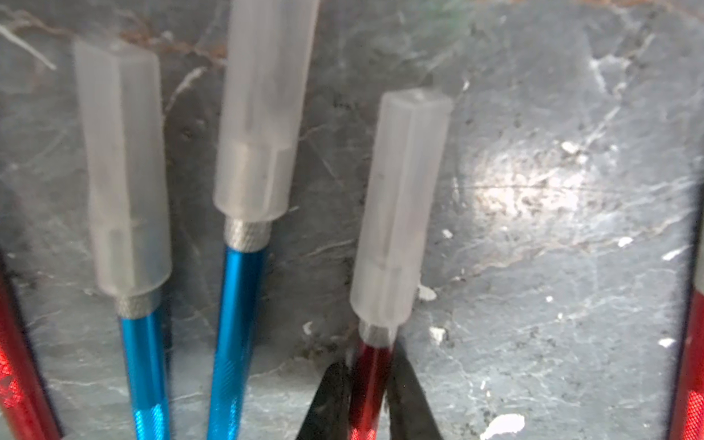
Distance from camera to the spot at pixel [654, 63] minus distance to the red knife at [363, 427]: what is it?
-3.8 cm
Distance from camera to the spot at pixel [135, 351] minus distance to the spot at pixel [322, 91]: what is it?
2.1 cm
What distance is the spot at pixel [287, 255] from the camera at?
8.1 cm
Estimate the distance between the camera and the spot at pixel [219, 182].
6.3 cm
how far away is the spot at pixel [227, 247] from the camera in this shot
7.0 cm
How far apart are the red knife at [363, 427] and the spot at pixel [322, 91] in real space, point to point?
7.4 cm
